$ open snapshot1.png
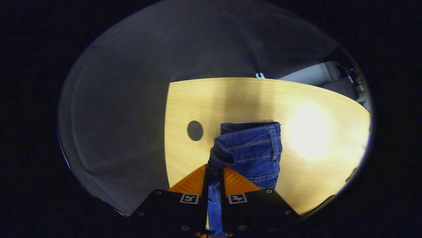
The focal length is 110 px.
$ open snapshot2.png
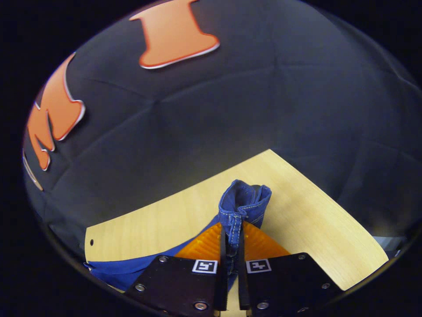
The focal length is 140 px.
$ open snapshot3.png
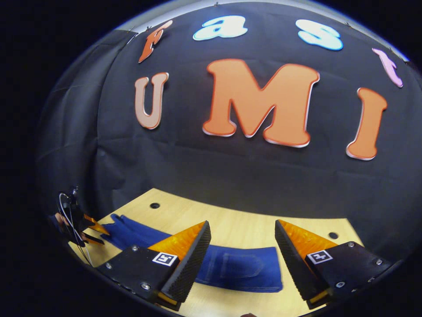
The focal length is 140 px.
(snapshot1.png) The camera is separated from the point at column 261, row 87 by 0.18 metres.
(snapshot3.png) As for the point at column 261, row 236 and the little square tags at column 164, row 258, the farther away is the point at column 261, row 236.
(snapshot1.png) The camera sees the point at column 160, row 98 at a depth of 0.29 metres.
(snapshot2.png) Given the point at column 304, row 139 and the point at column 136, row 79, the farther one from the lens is the point at column 304, row 139.
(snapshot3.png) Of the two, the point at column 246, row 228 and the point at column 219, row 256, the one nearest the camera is the point at column 219, row 256.
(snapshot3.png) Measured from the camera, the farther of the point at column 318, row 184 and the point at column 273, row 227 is the point at column 273, row 227.
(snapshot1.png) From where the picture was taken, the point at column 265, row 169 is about 0.13 metres away.
